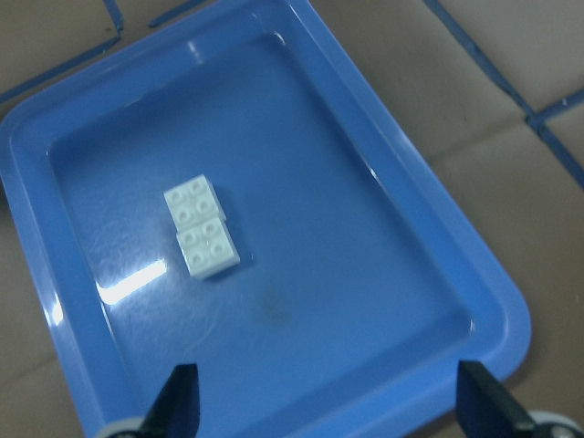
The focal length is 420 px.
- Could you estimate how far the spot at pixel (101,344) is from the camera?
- 0.287m.
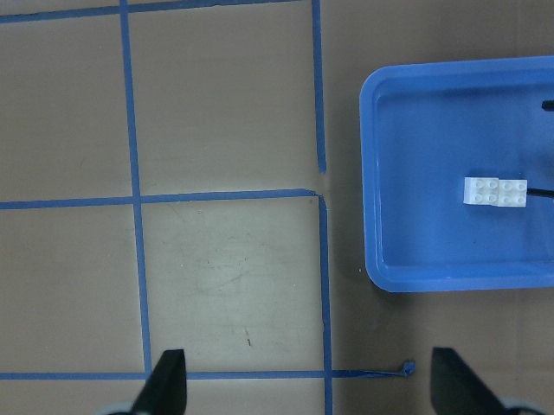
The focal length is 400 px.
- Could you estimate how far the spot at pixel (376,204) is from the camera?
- 0.485m.
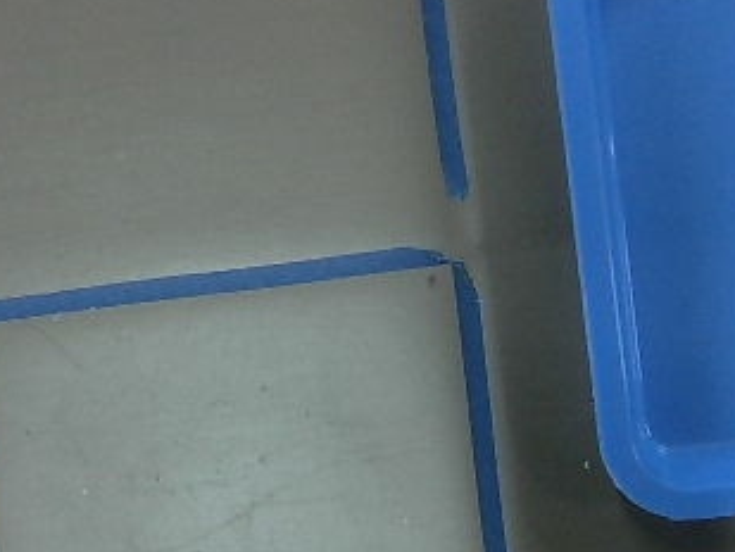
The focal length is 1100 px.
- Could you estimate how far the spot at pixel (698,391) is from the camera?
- 0.488m.
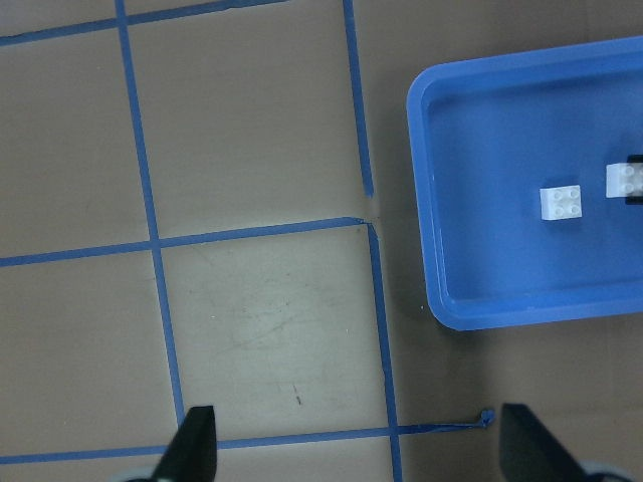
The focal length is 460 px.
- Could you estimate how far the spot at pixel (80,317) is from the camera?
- 0.533m.
